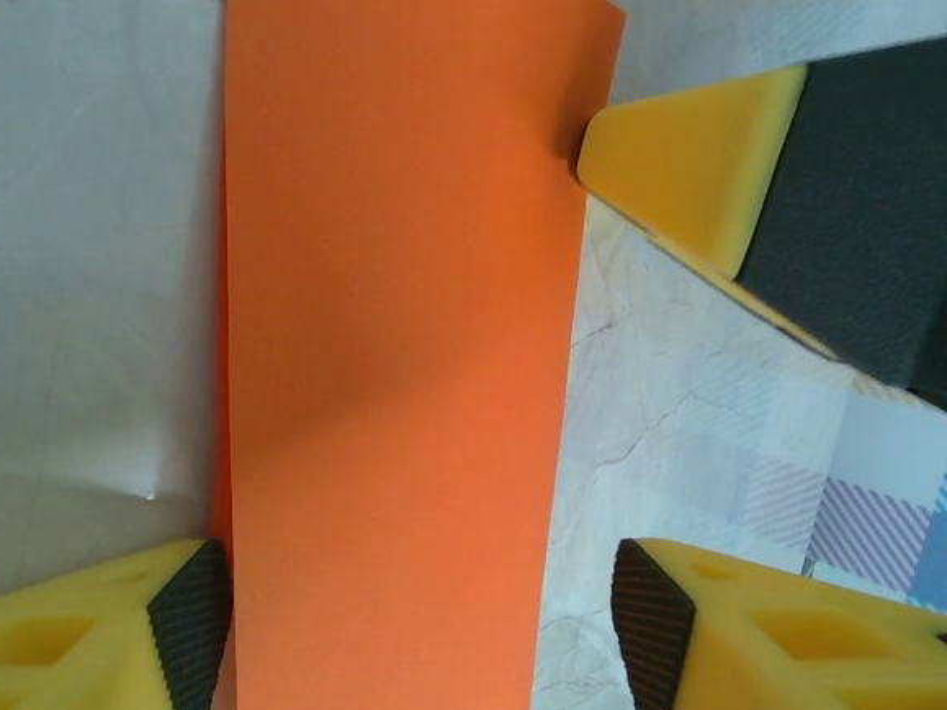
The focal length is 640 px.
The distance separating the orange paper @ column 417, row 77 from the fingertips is 7.6 cm.
